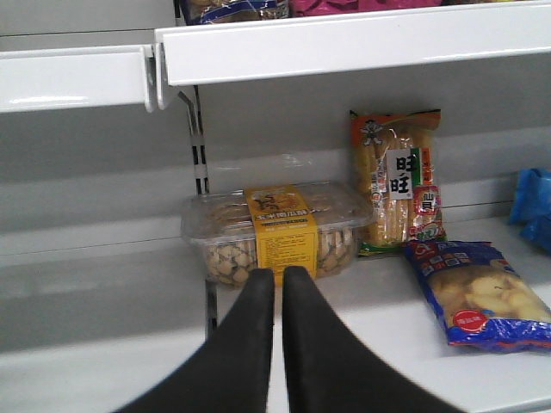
> I need to know which is nearer the camera, the spot at column 21, row 224 or the spot at column 476, row 300.
A. the spot at column 476, row 300
B. the spot at column 21, row 224
A
> Can you tell me which is farther away, the spot at column 167, row 57 or the spot at column 68, row 157?
A. the spot at column 68, row 157
B. the spot at column 167, row 57
A
> how far away is the spot at column 24, row 292 from the camera in this shot
A. 35.1 cm
B. 56.8 cm
B
> From the camera, how far is the spot at column 162, row 217?
A. 42.3 cm
B. 63.5 cm
B
